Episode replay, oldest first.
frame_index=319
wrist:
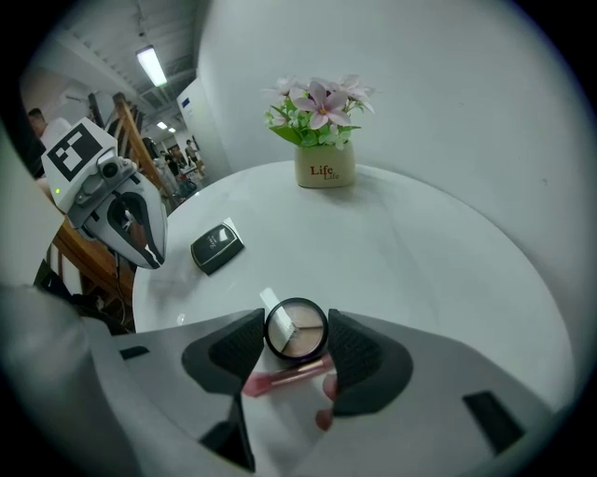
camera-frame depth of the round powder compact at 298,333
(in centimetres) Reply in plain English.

From the viewpoint of this photo, the round powder compact at 298,333 is 9.4 cm away.

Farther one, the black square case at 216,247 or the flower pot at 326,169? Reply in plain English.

Of the black square case at 216,247 and the flower pot at 326,169, the more remote from the camera is the flower pot.

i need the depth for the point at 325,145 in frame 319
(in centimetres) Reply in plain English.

The point at 325,145 in frame 319 has a depth from the camera of 20.2 cm.

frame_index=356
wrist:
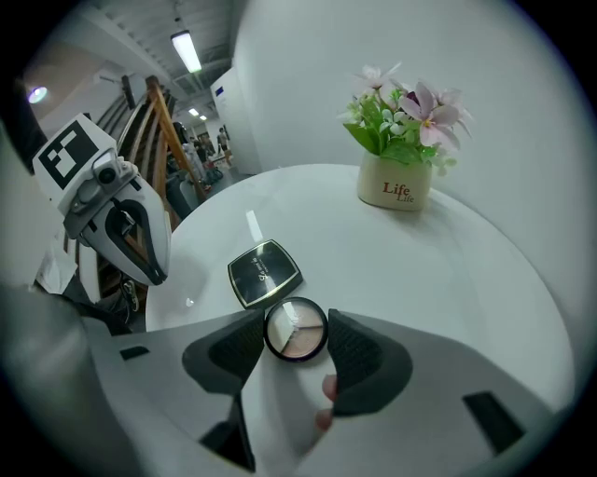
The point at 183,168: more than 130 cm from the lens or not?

yes

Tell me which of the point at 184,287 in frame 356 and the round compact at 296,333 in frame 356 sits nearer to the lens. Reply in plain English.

Out of the point at 184,287 in frame 356 and the round compact at 296,333 in frame 356, closest to the camera is the round compact at 296,333 in frame 356.

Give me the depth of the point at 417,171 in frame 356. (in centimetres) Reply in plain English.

From where the picture was taken, the point at 417,171 in frame 356 is about 14.8 cm away.

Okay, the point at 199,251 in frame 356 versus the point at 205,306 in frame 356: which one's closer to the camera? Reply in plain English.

Comparing the point at 199,251 in frame 356 and the point at 205,306 in frame 356, the smaller distance from the camera belongs to the point at 205,306 in frame 356.

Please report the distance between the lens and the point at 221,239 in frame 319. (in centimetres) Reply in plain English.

The estimated depth of the point at 221,239 in frame 319 from the camera is 17.6 cm.

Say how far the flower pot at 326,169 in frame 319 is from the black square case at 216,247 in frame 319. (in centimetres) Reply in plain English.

Going straight from the flower pot at 326,169 in frame 319 to the black square case at 216,247 in frame 319 covers 21.4 cm.

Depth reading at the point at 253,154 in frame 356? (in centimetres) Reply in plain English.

The point at 253,154 in frame 356 has a depth from the camera of 197.8 cm.

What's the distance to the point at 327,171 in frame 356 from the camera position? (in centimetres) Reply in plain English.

The distance from the camera to the point at 327,171 in frame 356 comes out to 33.7 cm.

